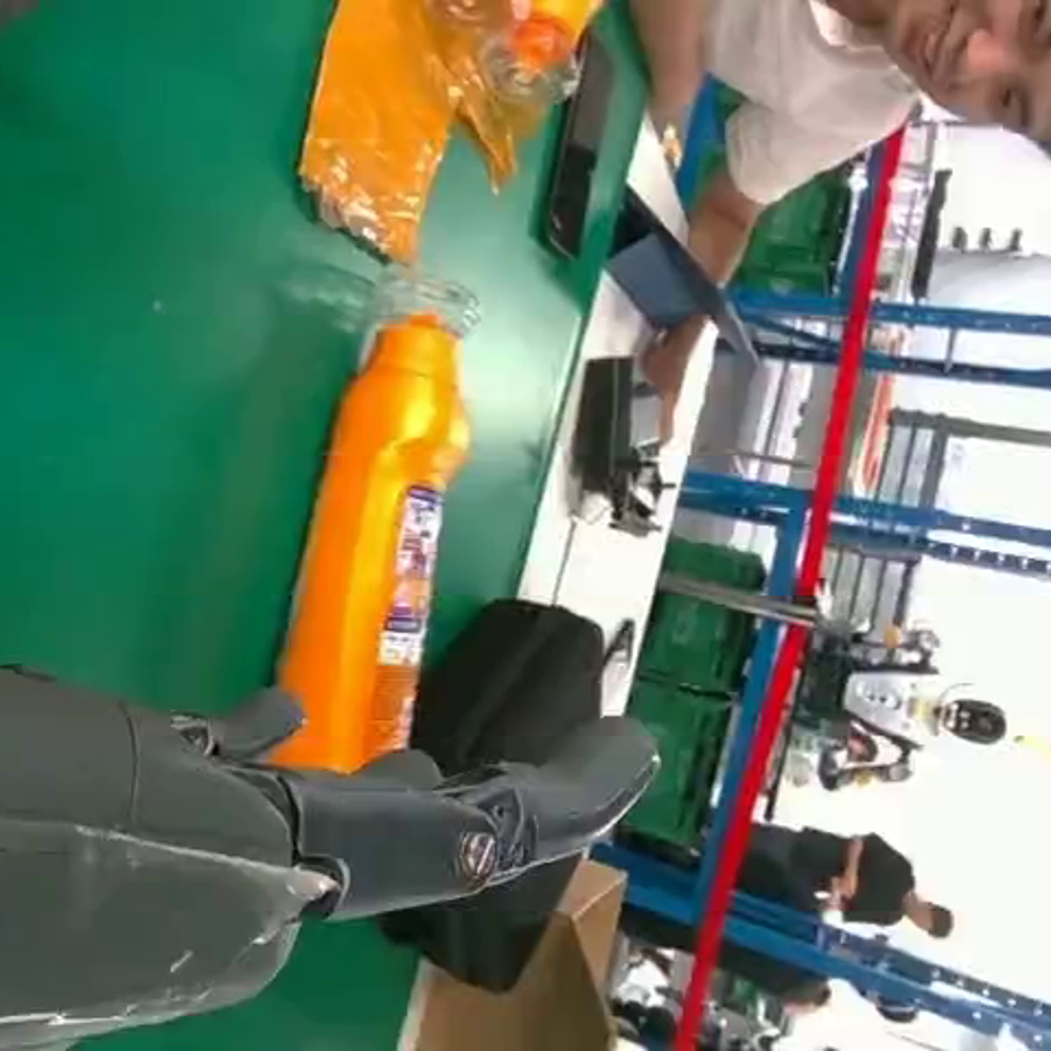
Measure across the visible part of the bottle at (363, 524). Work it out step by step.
True size: about 6.9 cm
Edges: (314, 514), (437, 539)
Apparent size = sqrt((437 - 314)^2 + (539 - 514)^2) = 126 px
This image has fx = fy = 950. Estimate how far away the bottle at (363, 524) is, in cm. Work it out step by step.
Distance = focal length * true size / apparent size = 950 * 6.9 / 126 = 52.0 cm
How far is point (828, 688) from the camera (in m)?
4.193
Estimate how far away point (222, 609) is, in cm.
49.4
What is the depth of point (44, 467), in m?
0.377
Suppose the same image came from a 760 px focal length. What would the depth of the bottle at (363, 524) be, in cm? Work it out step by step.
Distance = focal length * true size / apparent size = 760 * 6.9 / 126 = 41.6 cm
